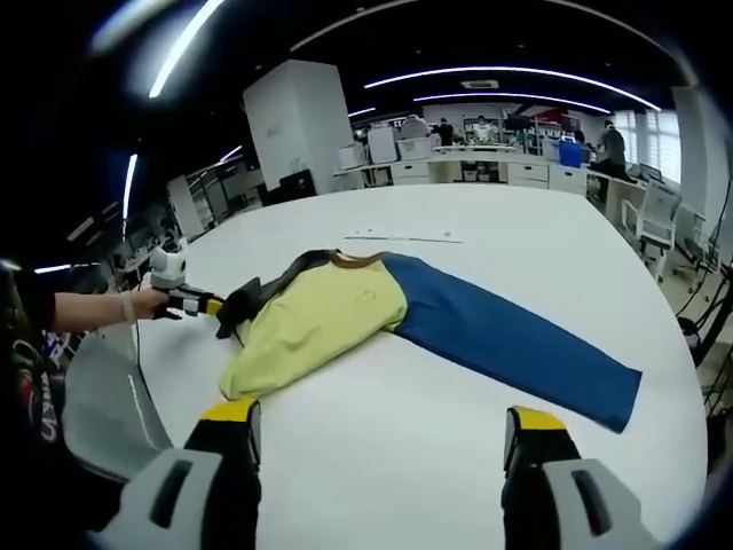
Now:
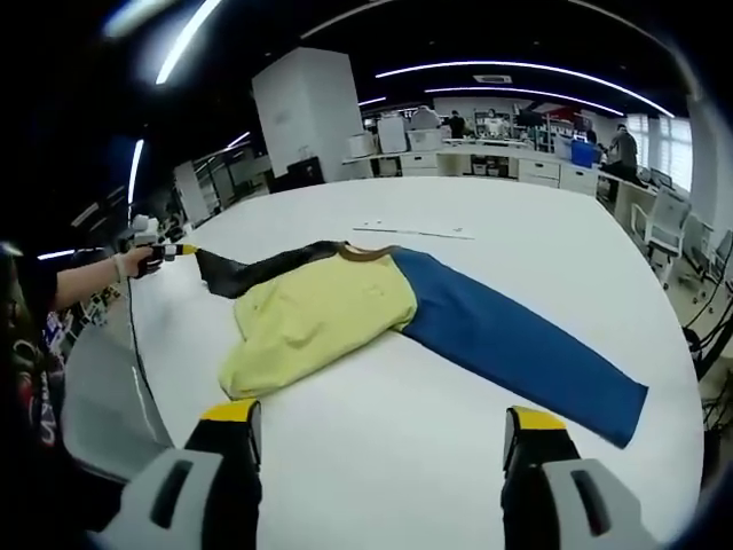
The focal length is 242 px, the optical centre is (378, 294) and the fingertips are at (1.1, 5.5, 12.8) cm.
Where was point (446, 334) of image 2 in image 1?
[437, 332]
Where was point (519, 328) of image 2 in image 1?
[509, 323]
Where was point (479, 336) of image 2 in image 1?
[470, 333]
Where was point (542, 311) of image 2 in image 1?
[531, 306]
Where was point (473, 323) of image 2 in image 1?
[464, 322]
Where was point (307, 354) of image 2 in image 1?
[303, 356]
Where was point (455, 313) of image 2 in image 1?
[445, 313]
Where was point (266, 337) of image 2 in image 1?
[263, 342]
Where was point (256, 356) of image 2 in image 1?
[254, 360]
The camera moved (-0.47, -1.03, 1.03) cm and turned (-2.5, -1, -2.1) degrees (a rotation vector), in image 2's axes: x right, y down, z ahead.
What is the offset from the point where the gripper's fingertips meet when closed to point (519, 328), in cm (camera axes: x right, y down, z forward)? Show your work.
Same point in image 1: (509, 323)
Lens distortion: large, but it mostly cancels out here
With the camera's turn undone = (509, 323) rotated by (2.5, 1, 2.1) degrees = (513, 317)
Disparity in y = 317 − 328 = -11 px
Pixels from centre = 317 − 294 = 23 px
Depth = (focal length × move down − pixels from centre × move ahead) ÷ disparity = (242 × (-1.03) − 23 × 1.03) ÷ (-11) = (-249.26 − 23.69) ÷ (-11) = -272.95 ÷ (-11) = 24.8 cm
Right of the camera ≈ 16.5 cm
Down from the camera ≈ 4.0 cm
Offset = (right, down, depth) − fingertips = (16.5, 4.0, 24.8) − (1.1, 5.5, 12.8) = (15.4, -1.5, 12.0) cm
Between the fingers? no
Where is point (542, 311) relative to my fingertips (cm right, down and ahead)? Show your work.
Same point in image 1: (531, 306)
Lens distortion: large, but it mostly cancels out here
With the camera's turn undone = (531, 306) rotated by (2.5, 1, 2.1) degrees = (536, 301)
Disparity in y = 301 − 311 = -10 px
Pixels from centre = 301 − 294 = 7 px
Depth = (focal length × move down − pixels from centre × move ahead) ÷ disparity = (242 × (-1.03) − 7 × 1.03) ÷ (-10) = (-249.26 − 7.21) ÷ (-10) = -256.47 ÷ (-10) = 25.6 cm
Right of the camera ≈ 20.7 cm
Down from the camera ≈ 2.2 cm
Offset = (right, down, depth) − fingertips = (20.7, 2.2, 25.6) − (1.1, 5.5, 12.8) = (19.6, -3.3, 12.8) cm
Between the fingers? no
